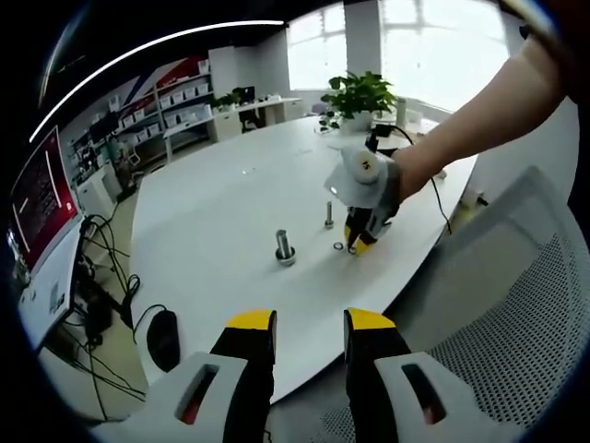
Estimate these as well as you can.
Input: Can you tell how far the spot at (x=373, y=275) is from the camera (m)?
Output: Roughly 0.316 metres from the viewpoint.
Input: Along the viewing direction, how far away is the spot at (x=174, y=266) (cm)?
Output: Maybe 35.0 centimetres.
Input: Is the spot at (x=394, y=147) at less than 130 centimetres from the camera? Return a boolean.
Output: True
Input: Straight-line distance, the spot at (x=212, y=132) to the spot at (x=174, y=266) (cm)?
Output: Close to 355.8 centimetres.
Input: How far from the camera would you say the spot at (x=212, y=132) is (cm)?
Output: 304.1 centimetres.
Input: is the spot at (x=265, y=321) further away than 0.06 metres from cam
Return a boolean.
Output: True
